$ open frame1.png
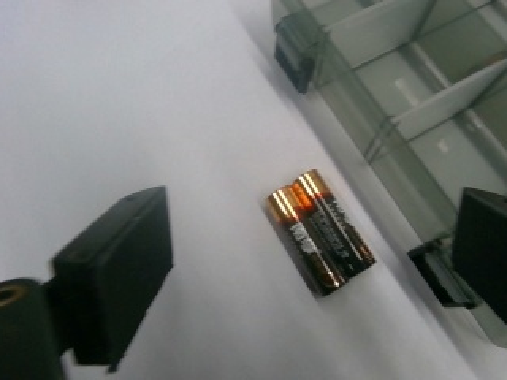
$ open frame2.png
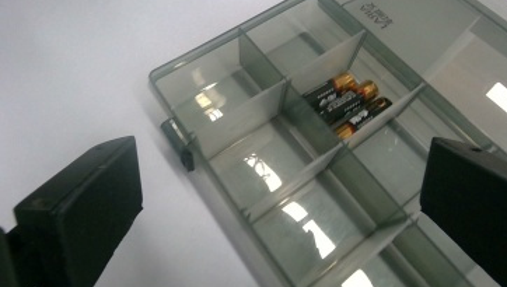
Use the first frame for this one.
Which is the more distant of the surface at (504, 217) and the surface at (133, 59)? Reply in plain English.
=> The surface at (133, 59), by depth.
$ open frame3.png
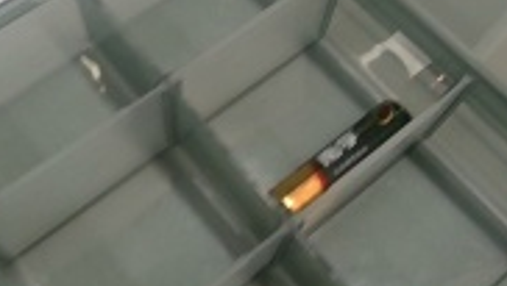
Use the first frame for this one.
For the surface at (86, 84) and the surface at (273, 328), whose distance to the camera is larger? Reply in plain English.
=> That's the surface at (86, 84).
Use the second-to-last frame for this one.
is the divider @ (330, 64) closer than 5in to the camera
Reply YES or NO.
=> NO
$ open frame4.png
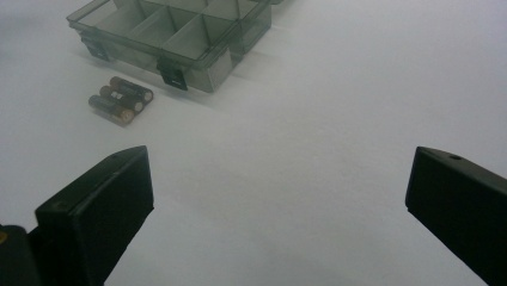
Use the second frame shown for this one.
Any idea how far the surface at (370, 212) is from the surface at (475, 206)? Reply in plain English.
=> That's roughly 4.1in.
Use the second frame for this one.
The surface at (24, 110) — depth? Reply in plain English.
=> The surface at (24, 110) sits about 8.3in away.
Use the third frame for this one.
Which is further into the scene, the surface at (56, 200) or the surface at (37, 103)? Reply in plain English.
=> The surface at (37, 103) is deeper.
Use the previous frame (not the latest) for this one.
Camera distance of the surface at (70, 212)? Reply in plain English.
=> 7.0in or so.
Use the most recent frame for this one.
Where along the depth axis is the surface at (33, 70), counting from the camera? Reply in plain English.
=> Approximately 12.2in.
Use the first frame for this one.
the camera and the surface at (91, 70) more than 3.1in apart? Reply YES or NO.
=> YES
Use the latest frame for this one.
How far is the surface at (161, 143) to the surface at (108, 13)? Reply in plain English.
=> About 8.3in, straight-line.
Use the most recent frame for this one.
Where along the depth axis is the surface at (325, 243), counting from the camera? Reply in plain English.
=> Maybe 6.7in.
